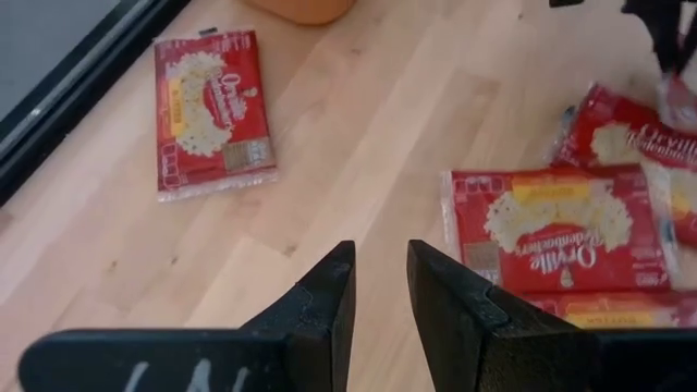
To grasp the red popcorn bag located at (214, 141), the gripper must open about ten centimetres.
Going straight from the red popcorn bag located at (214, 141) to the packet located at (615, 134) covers thirty-six centimetres.
